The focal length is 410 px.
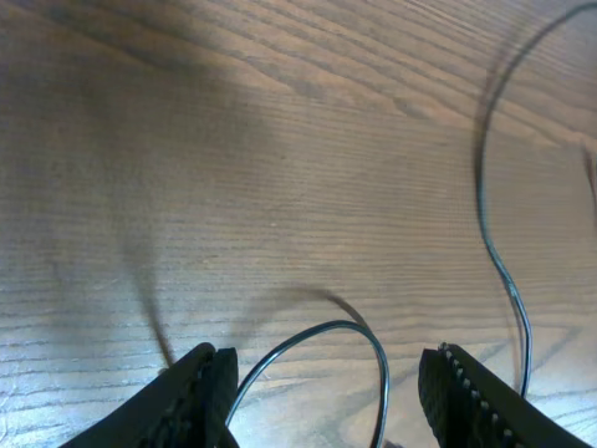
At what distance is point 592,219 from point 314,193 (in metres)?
0.329

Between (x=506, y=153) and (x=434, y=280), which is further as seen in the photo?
(x=506, y=153)

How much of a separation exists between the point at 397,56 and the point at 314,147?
4.05 inches

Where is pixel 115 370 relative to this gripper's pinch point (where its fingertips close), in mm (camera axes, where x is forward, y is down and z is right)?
(114, 40, -98)

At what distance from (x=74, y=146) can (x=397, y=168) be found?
0.200 m

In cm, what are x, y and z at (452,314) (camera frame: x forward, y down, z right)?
(30.9, 7.1, 12.1)

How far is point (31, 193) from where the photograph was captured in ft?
0.648

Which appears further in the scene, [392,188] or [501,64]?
[501,64]

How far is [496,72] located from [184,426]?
1.214ft

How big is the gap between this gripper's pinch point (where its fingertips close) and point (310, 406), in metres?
0.179

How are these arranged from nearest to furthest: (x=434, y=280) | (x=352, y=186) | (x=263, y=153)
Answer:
(x=263, y=153)
(x=352, y=186)
(x=434, y=280)

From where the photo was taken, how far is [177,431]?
2.90 inches

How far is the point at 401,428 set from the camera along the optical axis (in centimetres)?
28.4

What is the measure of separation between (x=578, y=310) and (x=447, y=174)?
220mm

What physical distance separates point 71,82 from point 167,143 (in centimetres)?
5.1

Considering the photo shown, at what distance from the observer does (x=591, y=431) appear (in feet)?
1.267

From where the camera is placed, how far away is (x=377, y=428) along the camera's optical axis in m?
0.275

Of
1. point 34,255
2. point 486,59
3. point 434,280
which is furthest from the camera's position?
point 486,59

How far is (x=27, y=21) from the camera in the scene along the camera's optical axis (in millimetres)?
199

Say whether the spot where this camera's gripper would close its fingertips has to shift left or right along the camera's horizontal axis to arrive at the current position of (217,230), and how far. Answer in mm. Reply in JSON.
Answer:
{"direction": "left", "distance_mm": 52}

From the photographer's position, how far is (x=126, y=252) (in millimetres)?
213

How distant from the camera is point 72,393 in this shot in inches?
7.92

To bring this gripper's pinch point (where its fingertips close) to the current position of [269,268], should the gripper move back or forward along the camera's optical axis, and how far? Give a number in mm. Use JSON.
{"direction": "forward", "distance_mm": 151}

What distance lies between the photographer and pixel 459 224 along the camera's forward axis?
31.5 centimetres

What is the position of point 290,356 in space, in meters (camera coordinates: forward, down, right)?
(0.250, 0.081, -0.004)

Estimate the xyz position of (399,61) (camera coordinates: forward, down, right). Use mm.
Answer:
(294, -121, 76)
